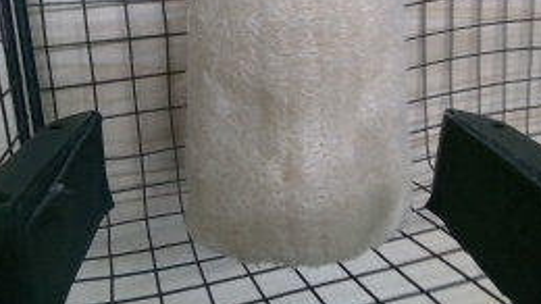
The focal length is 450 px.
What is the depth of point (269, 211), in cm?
10.9
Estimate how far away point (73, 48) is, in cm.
14.8
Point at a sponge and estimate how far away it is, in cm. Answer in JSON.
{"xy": [298, 161], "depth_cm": 10.8}
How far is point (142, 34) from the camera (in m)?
0.152
